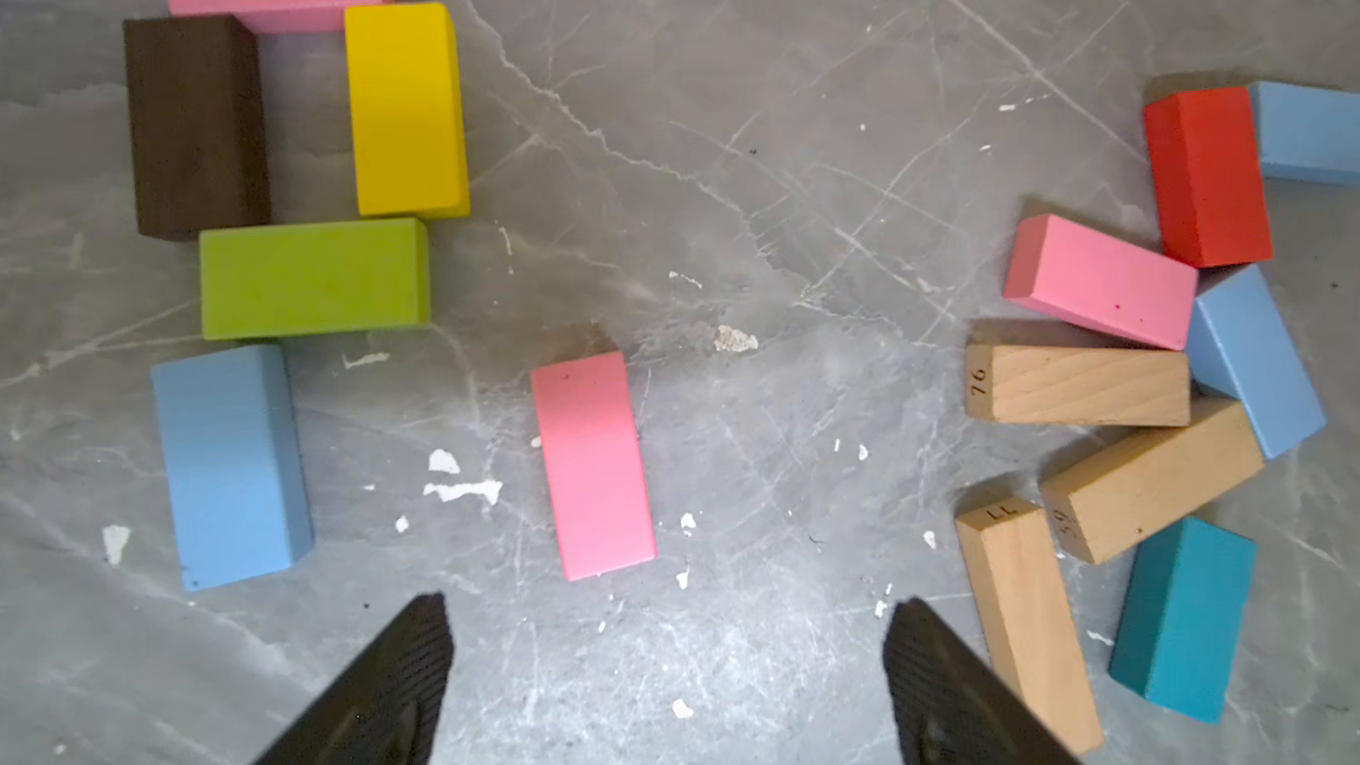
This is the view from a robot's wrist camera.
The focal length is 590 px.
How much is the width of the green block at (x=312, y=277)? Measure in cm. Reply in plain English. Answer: The green block at (x=312, y=277) has a width of 3.0 cm.
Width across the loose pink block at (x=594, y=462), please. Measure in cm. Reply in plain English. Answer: In reality, the loose pink block at (x=594, y=462) is 2.8 cm wide.
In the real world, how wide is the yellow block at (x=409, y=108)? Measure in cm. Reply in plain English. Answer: In reality, the yellow block at (x=409, y=108) is 3.3 cm wide.
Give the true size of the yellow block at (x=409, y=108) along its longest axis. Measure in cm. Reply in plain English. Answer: Based on the photo, the length of the yellow block at (x=409, y=108) is estimated at 6.0 cm.
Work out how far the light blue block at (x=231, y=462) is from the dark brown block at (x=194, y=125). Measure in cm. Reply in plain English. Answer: As the crow flies, the light blue block at (x=231, y=462) to the dark brown block at (x=194, y=125) is 9.1 cm.
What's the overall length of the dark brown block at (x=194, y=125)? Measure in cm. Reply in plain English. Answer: Based on the photo, the length of the dark brown block at (x=194, y=125) is estimated at 5.9 cm.
